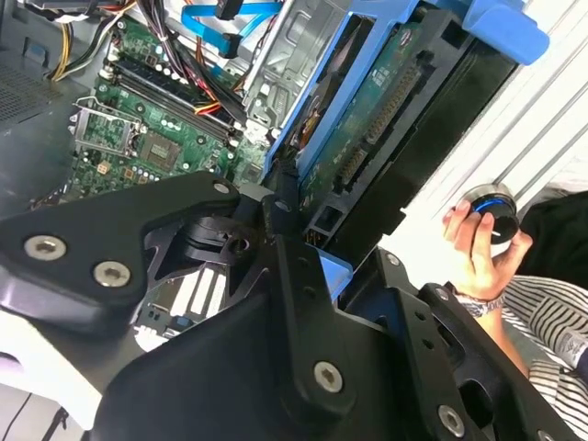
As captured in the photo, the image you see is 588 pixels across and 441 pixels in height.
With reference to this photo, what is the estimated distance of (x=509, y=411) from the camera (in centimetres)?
8.3

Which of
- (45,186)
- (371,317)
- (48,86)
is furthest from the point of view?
(45,186)

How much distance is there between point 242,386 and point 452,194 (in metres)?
0.476

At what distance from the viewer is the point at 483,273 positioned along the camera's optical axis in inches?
17.92

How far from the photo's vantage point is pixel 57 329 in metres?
0.061

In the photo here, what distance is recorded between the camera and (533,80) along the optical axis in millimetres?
405

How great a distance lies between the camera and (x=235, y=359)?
6.6 cm

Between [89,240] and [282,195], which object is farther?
[282,195]

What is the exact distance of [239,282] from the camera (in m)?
0.106

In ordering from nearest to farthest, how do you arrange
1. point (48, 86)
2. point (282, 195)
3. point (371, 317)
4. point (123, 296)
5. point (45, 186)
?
point (123, 296)
point (371, 317)
point (282, 195)
point (48, 86)
point (45, 186)

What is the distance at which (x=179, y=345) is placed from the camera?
2.50 inches

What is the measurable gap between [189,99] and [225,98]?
0.253ft

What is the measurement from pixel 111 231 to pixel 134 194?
1.6 centimetres

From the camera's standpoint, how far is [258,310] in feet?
0.259

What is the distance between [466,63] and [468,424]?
0.085m

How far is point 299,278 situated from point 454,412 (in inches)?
1.56

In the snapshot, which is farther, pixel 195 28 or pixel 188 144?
pixel 188 144

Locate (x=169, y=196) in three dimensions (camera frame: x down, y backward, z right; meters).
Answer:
(-0.006, -0.093, -0.031)

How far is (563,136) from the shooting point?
1.428 feet

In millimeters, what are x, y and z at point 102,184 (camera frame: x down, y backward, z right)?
(-45, -466, -244)

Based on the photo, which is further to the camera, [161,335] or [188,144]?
[188,144]

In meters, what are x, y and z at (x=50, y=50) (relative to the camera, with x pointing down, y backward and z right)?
(-0.183, -0.392, -0.263)
